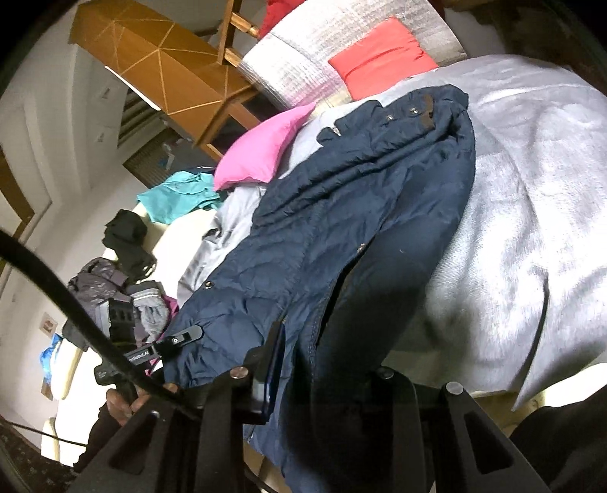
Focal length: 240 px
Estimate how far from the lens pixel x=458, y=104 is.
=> 8.1 inches.
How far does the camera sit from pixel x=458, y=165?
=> 6.8 inches.
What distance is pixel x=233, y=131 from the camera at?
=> 45.8 inches.
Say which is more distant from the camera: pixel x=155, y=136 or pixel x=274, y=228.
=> Pixel x=155, y=136.
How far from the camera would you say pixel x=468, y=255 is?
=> 6.0 inches.
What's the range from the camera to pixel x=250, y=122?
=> 42.8 inches.
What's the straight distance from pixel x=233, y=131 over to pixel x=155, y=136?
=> 167.7 inches.
